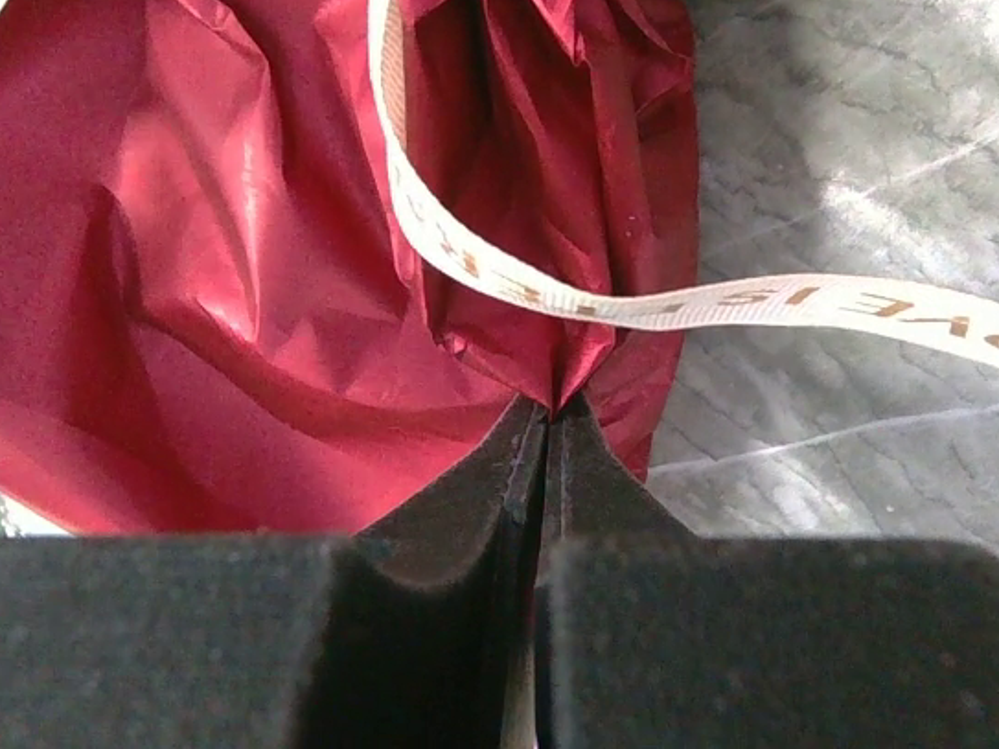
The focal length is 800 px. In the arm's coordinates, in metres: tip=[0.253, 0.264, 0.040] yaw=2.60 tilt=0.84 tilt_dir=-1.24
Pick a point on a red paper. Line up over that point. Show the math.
Red paper: pixel (181, 348)
Spot straight below the gripper: (645, 354)
Offset right in the image ≈ -0.062 m
Offset up in the image ≈ 0.007 m
Image right, in the arm's axes = (cos(yaw), sin(yaw)) = (cos(2.60), sin(2.60)) = (-0.857, 0.516)
Image up, in the arm's axes = (-sin(yaw), cos(yaw)) = (-0.516, -0.857)
Move = offset right × image right + offset up × image up = -0.062 × (-0.857, 0.516) + 0.007 × (-0.516, -0.857) = (0.050, -0.038) m
Goal = tip + move = (0.253, 0.264) + (0.050, -0.038) = (0.303, 0.226) m
Length of the move = √(0.050² + (-0.038)²) = 0.063 m
Already lined up (within 0.02 m)? 0.063 ≥ 0.02, so no
